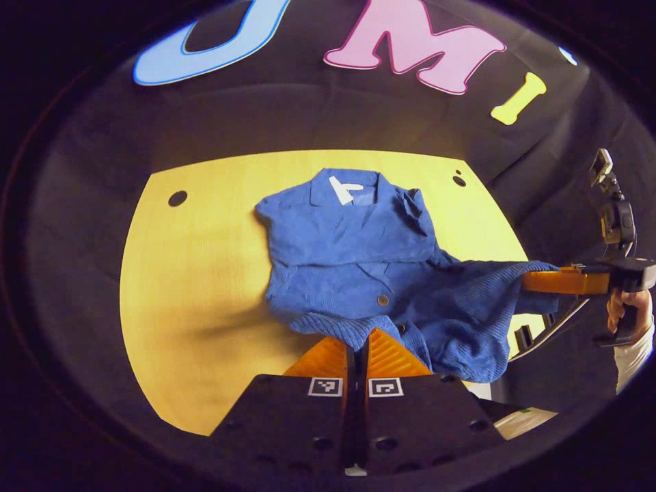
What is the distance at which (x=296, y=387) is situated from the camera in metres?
0.068

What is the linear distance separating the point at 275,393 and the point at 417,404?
0.171 feet

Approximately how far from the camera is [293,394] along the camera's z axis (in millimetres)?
63

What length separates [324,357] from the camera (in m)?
0.100

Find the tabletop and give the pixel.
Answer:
[192,287]

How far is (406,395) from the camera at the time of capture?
0.058 m

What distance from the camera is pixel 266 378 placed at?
0.239ft

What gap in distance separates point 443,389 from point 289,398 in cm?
5.7

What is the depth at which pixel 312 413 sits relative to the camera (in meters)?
0.052

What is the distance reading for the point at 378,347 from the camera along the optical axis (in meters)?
0.105

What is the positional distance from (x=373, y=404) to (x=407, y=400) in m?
0.012

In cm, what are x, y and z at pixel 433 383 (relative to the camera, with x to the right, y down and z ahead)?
(3.9, 6.1, 6.1)

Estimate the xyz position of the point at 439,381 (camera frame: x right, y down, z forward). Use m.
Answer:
(0.042, 0.061, 0.061)

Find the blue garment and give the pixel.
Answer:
(356, 253)

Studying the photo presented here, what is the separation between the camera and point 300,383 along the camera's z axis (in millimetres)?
70
